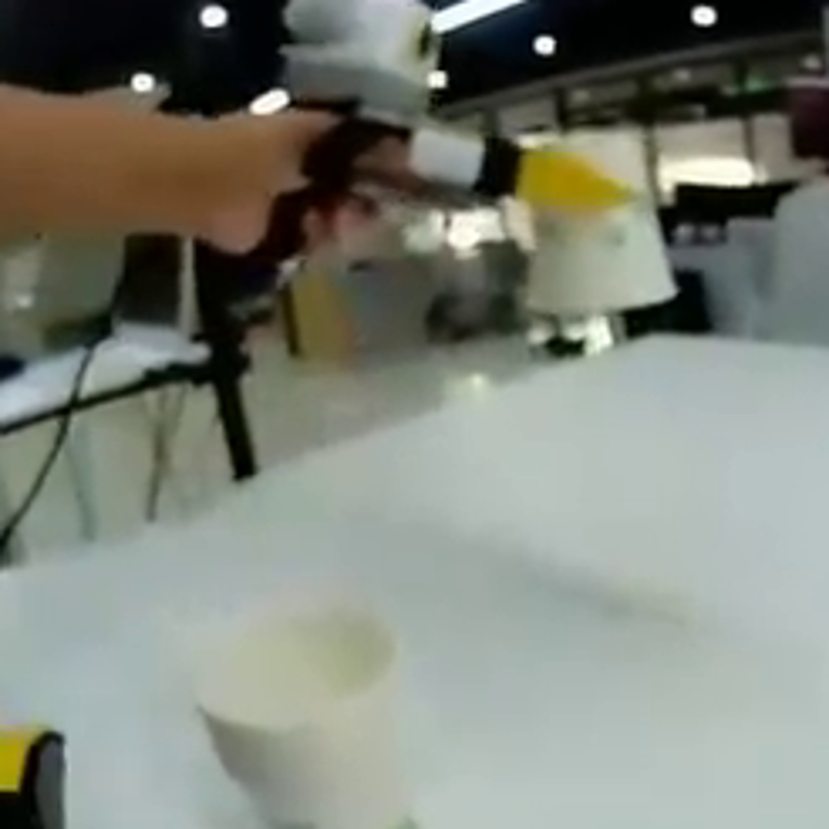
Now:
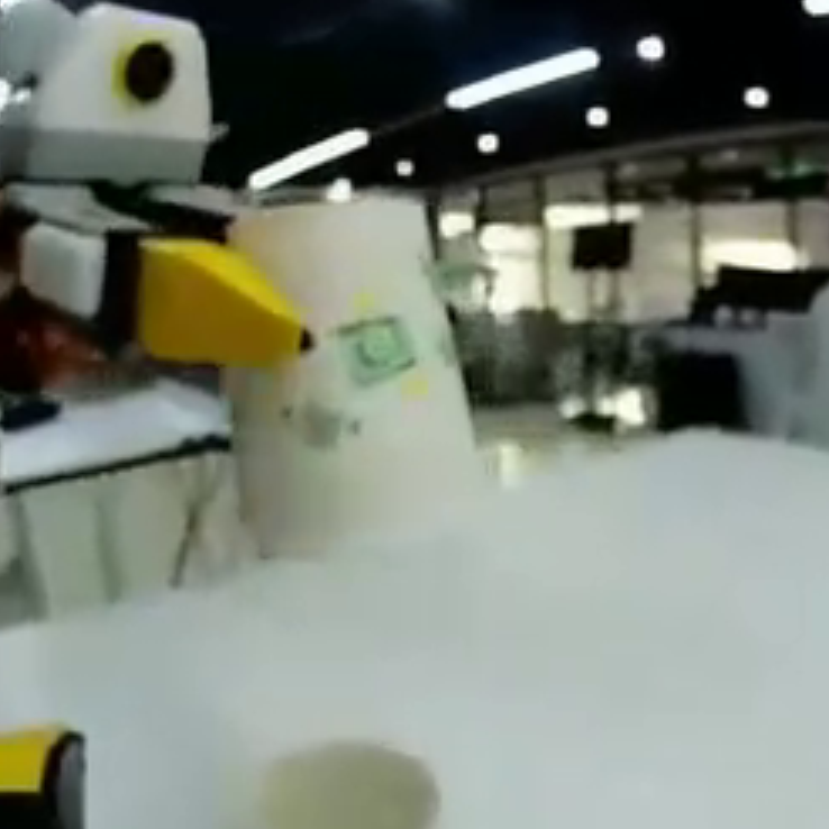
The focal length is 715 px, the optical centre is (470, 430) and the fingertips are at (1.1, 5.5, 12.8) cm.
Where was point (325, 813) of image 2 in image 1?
[289, 677]
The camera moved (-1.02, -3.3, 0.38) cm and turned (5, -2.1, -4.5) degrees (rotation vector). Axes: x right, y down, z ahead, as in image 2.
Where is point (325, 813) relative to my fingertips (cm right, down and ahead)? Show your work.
Same point in image 1: (289, 677)
Lens distortion: too large to triangulate
Depth ≈ 22.5 cm
Right of the camera ≈ -5.2 cm
Down from the camera ≈ 13.7 cm
From the fingertips = (right, down, depth) − fingertips = (-5.2, 13.7, 22.5) − (1.1, 5.5, 12.8) = (-6.3, 8.2, 9.7) cm
If I closed now, would that point be between the fingertips? no
